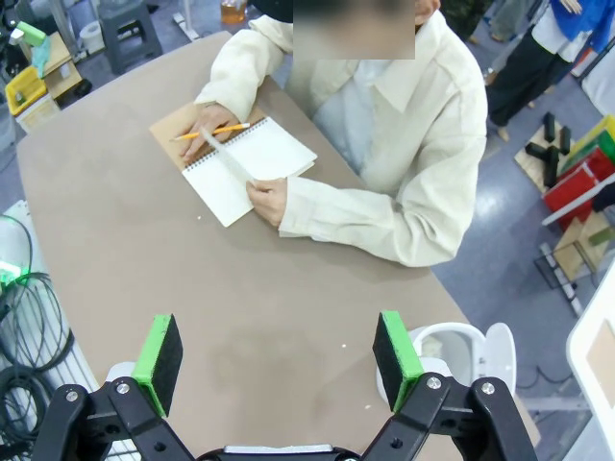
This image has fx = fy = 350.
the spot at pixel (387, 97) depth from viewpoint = 20 inches
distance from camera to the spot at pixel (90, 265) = 21 inches
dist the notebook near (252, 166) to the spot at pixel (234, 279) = 8 inches
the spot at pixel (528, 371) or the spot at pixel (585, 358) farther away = the spot at pixel (528, 371)
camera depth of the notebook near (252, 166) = 25 inches
